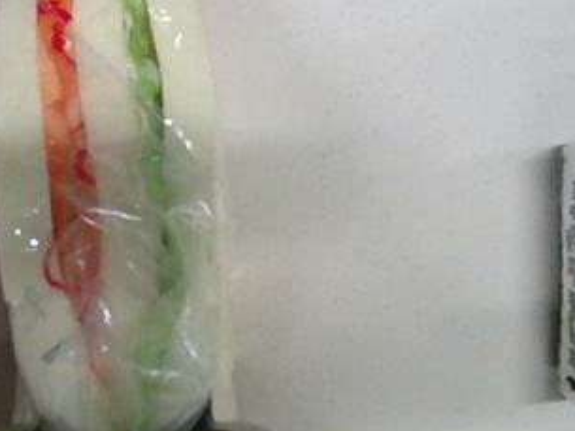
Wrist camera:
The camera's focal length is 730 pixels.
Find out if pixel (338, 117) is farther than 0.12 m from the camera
yep
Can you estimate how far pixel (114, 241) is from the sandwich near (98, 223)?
~0.004 m
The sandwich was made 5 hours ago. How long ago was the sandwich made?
The sandwich was made 5 hours ago.
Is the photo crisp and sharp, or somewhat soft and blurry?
The photo is somewhat soft and blurry.
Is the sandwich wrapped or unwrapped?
The sandwich is wrapped in clear plastic.
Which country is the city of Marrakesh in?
Marrakesh is in Morocco.
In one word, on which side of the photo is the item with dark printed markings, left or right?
Right
